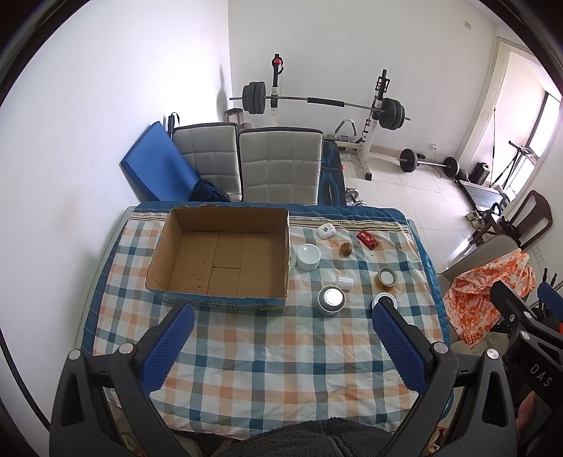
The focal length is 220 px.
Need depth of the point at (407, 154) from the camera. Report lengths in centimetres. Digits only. 201.3
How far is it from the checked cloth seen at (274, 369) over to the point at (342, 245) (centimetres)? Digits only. 38.4
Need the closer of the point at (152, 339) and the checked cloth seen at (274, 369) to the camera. point at (152, 339)
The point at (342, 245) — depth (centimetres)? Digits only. 61.0
